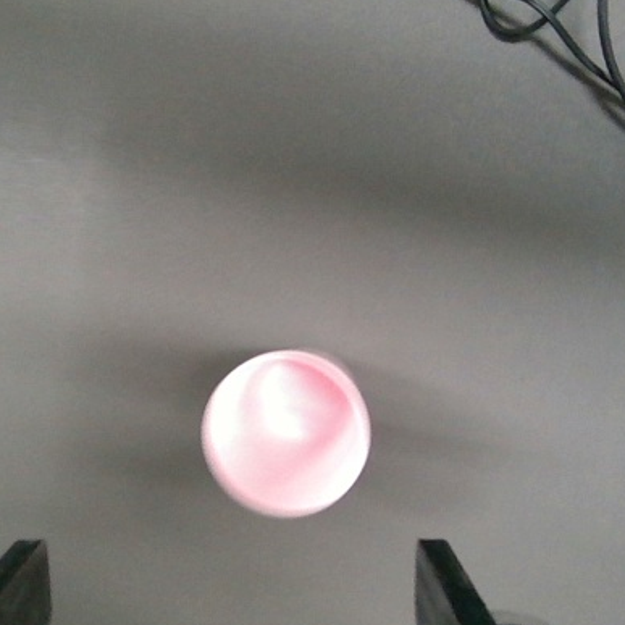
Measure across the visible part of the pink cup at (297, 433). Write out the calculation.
Real span ≈ 8.1 cm
Opposite edges: (202, 433), (369, 433)
Apparent span = 369 - 202 = 167 px
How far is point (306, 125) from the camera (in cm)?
35.8
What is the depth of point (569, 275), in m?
0.342
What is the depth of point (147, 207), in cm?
38.0
